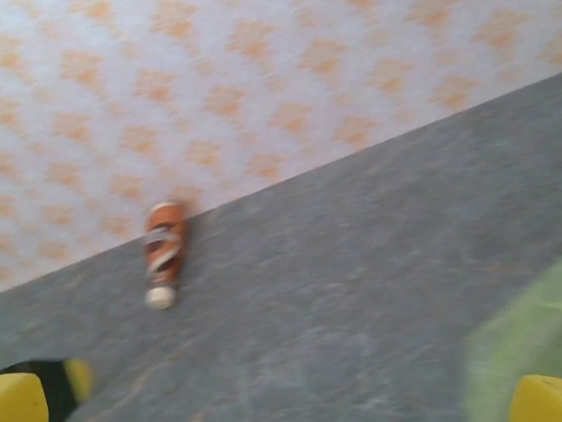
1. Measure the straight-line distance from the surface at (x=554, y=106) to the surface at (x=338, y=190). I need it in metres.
0.293 metres.
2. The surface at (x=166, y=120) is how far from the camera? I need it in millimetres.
658 millimetres.
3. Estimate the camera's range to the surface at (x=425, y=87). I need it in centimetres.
63.6 centimetres.
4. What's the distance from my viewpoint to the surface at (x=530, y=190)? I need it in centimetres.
52.9 centimetres.
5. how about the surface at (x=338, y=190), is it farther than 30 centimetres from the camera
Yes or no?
Yes.
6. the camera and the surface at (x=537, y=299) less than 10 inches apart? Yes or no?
Yes.
